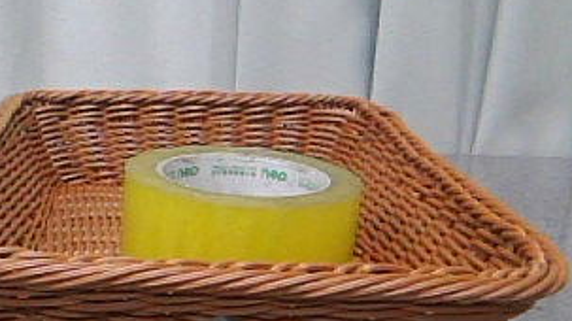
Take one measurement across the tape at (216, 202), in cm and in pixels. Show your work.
True size ≈ 10.4 cm
Edge pixels: (123, 199), (357, 210)
Apparent size = √((357 - 123)² + (210 - 199)²) = 234 px
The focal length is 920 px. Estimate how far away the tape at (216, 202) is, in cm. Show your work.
Distance = focal length · true size / apparent size = 920 · 10.4 / 234 = 40.9 cm
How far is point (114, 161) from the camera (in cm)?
61.4
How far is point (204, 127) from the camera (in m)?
0.616
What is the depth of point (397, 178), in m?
0.493
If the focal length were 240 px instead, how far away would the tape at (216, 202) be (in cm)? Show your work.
Distance = focal length · true size / apparent size = 240 · 10.4 / 234 = 10.7 cm
